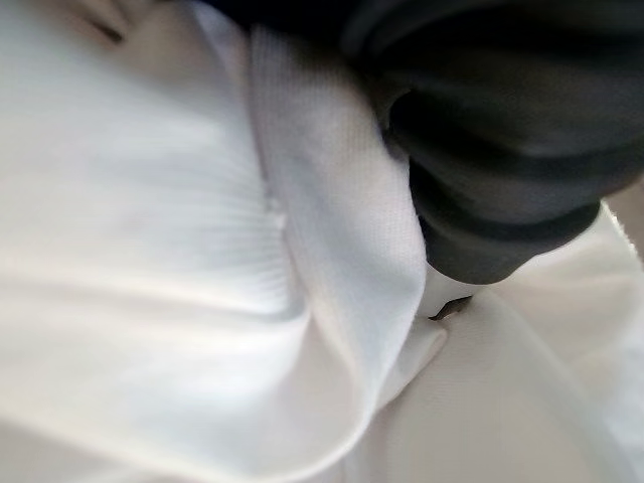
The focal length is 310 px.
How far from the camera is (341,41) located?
5.5cm

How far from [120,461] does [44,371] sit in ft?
0.097

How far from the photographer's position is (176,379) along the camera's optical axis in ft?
0.244

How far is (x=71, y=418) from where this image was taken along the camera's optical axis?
7.0cm

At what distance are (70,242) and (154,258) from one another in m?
0.015

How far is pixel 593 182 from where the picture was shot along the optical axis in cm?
6.2

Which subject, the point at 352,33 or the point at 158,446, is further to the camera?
the point at 158,446

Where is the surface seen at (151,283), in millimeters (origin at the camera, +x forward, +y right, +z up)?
(64, -37, -5)

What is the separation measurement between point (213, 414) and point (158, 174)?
0.196 feet

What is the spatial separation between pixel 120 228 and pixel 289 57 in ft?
0.157

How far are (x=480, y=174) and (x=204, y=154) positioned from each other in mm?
55

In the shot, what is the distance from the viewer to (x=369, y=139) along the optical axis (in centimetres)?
6.6

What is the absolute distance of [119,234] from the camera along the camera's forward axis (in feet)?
0.200

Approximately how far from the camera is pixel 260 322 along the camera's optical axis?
7.4cm

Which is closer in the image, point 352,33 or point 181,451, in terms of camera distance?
point 352,33

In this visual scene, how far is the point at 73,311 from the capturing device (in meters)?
0.064

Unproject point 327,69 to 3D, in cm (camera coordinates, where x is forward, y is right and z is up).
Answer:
(6.4, -0.1, 3.8)

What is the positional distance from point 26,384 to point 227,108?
0.074 metres

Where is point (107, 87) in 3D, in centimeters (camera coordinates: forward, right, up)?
(5.6, -4.0, 3.0)

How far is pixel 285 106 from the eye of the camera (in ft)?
0.220

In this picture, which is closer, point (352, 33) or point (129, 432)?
point (352, 33)
